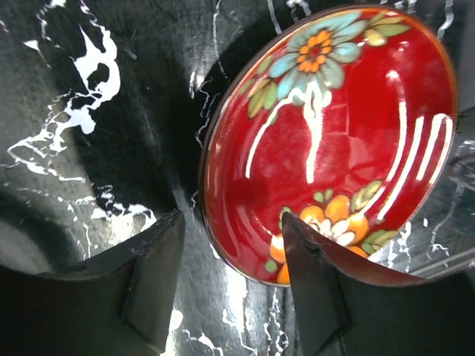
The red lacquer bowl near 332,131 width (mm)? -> 150 mm wide.
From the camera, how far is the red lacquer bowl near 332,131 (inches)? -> About 6.3 in from the camera.
